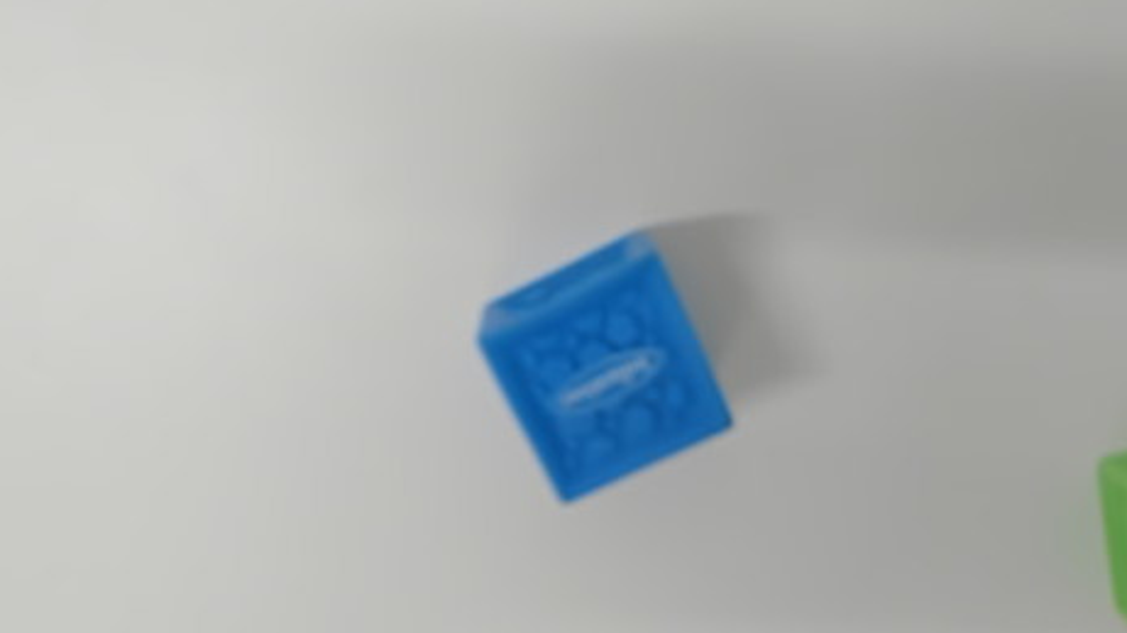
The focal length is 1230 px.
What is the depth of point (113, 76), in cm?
35.7
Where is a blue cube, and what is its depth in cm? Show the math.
Position in the image: (595, 355)
Opposite edges: (514, 409), (691, 326)
Apparent span = √((691 - 514)² + (409 - 326)²) = 195 px
Physical span ≈ 5.3 cm
Distance = focal length · physical span / apparent span = 1230 · 5.3 / 195 = 33.4 cm
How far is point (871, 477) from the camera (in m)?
0.399
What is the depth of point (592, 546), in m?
0.405
